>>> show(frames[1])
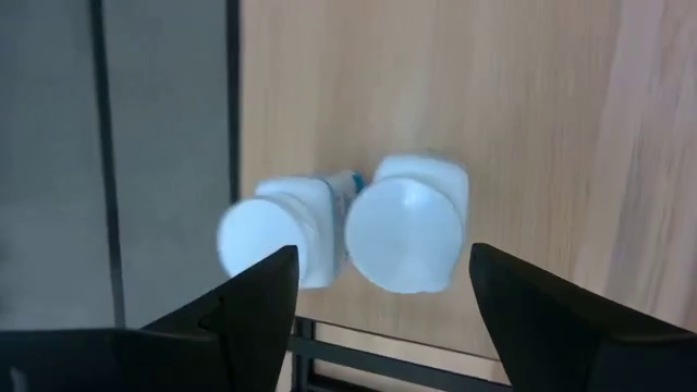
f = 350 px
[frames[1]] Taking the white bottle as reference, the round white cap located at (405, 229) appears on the right side in the photo.
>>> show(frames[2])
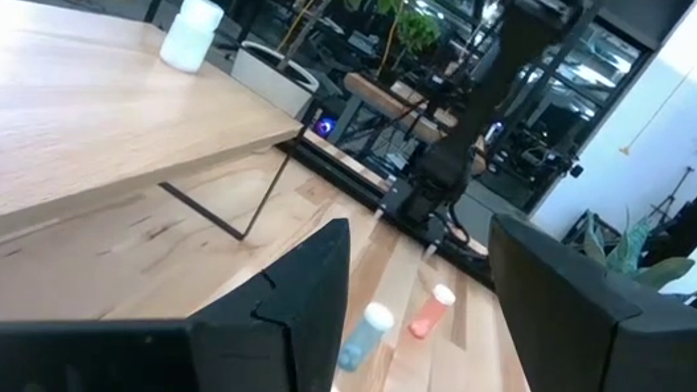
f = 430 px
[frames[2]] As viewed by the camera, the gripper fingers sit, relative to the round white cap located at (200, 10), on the right.
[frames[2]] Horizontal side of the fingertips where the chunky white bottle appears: left
